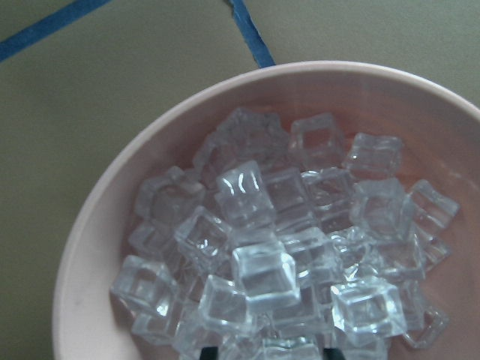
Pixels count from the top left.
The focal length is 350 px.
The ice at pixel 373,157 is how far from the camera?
6.9in
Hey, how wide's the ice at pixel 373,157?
1.1in
